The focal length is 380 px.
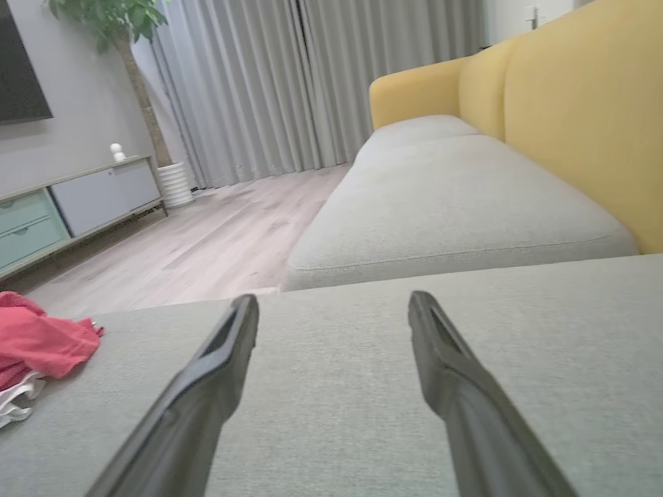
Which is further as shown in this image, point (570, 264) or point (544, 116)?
point (544, 116)

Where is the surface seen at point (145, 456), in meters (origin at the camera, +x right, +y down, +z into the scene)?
(-0.032, 0.036, 0.061)

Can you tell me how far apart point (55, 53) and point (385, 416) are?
344.2cm

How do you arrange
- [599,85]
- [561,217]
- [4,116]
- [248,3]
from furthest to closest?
1. [248,3]
2. [4,116]
3. [599,85]
4. [561,217]

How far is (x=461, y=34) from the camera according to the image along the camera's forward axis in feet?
10.561

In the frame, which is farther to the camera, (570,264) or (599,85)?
(599,85)

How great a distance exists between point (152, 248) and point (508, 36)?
2.585 metres

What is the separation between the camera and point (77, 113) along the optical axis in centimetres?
276.3

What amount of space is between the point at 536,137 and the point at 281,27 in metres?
3.093

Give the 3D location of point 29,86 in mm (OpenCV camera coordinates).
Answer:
(-1880, -1009, 2335)

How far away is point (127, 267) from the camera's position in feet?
6.622

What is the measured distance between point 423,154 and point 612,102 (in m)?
0.579

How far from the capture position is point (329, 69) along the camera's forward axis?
11.502 ft

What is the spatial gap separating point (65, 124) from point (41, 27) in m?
0.654

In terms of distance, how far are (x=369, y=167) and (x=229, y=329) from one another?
3.759ft

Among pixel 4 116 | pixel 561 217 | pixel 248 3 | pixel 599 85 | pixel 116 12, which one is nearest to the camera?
pixel 561 217

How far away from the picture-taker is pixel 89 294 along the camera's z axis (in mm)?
1724

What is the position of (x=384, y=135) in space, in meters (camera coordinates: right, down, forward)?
(0.287, -0.613, 2.106)

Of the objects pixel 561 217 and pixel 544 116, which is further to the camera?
pixel 544 116

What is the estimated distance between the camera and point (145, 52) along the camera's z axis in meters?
3.618

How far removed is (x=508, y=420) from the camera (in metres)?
0.066

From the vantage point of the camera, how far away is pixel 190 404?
0.229 ft

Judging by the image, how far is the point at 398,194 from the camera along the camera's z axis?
794 millimetres
